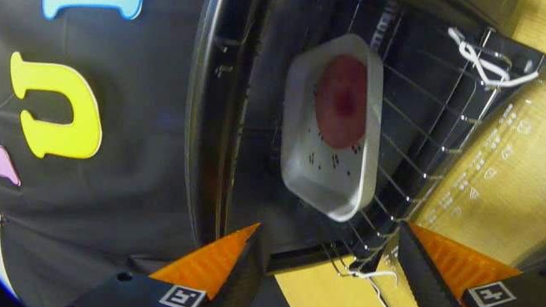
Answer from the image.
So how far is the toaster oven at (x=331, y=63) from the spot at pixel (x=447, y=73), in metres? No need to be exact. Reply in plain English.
The direct distance between the toaster oven at (x=331, y=63) and the spot at pixel (x=447, y=73) works out to 0.10 m.
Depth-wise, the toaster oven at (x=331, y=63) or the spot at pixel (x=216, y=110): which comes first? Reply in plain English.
Depth-wise, of the toaster oven at (x=331, y=63) and the spot at pixel (x=216, y=110), the nearer is the spot at pixel (x=216, y=110).
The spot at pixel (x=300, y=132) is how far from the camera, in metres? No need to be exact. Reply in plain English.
The spot at pixel (x=300, y=132) is at a depth of 0.26 m.
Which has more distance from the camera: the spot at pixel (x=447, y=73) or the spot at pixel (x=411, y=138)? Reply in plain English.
From the camera's viewpoint, the farther of the spot at pixel (x=411, y=138) and the spot at pixel (x=447, y=73) is the spot at pixel (x=411, y=138).
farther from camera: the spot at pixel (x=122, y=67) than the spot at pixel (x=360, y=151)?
yes
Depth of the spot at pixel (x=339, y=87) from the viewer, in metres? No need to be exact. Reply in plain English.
In camera coordinates, the spot at pixel (x=339, y=87) has a depth of 0.20 m.
